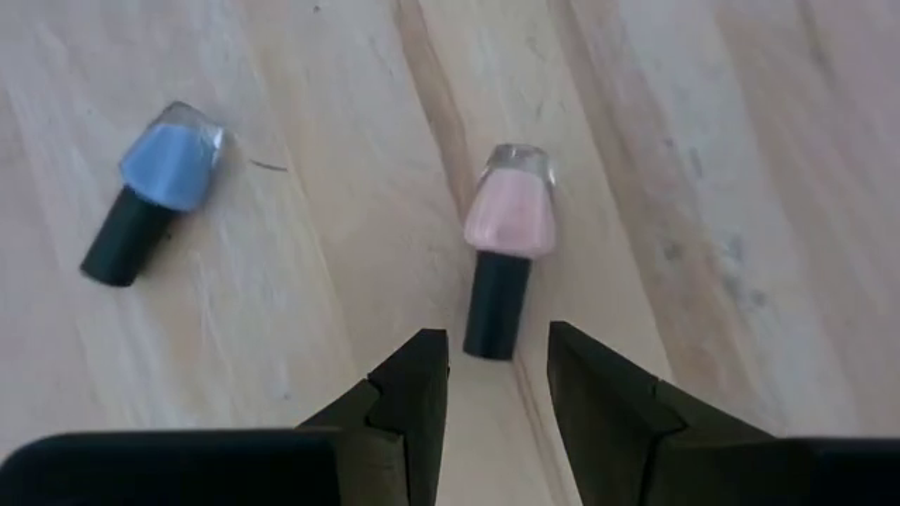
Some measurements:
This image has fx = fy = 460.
Input: how far do the fingers have to go forward to get to the peach nail polish bottle at (502,252)
A) 50 mm
B) 30 mm
Output: B
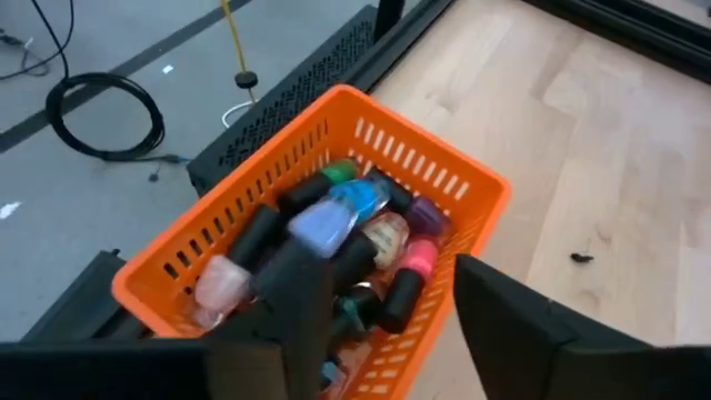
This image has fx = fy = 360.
Input: how far do the fingers have to go forward to get to the pale blue bottle at (322,227)
A) 17 mm
B) 57 mm
C) 31 mm
Output: B
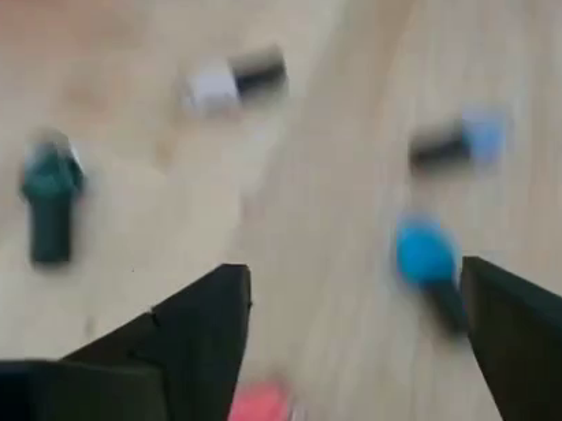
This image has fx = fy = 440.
Input: how far do the fingers have to go forward to get to the red-pink bottle at (261,408)
A) 72 mm
B) 130 mm
C) 39 mm
D) 237 mm
Output: C
